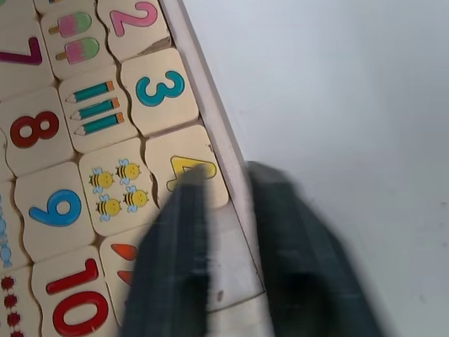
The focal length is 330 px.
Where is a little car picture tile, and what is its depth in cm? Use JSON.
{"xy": [115, 176], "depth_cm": 13.3}
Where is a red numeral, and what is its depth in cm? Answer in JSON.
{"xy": [20, 141], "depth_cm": 13.8}
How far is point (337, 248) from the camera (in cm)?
6.7
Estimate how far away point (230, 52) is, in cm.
14.8
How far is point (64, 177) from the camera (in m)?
0.134
